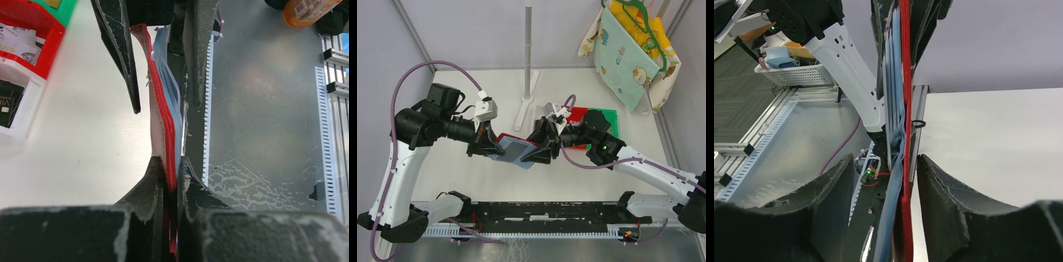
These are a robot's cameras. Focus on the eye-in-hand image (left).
Q: Which is the more distant of pixel x=291, y=141 and the red bin seen at x=22, y=24? Answer in a sentence.
A: Of the pair pixel x=291, y=141 and the red bin seen at x=22, y=24, the one farther out is pixel x=291, y=141.
Q: How far back from the lens is pixel x=170, y=163? Answer in a sentence.
A: Looking through the camera, pixel x=170, y=163 is about 11.3 cm away.
Q: What distance is pixel x=19, y=11 from the camera at? Answer in a sentence.
A: Pixel x=19, y=11 lies at roughly 44.2 cm from the camera.
